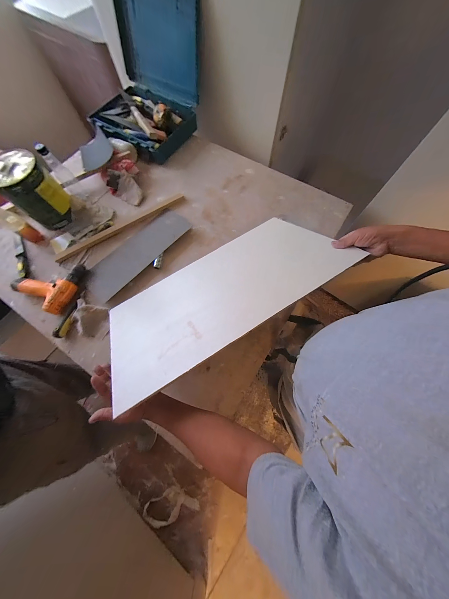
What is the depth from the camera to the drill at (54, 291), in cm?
67.2
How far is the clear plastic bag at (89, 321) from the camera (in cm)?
63.4
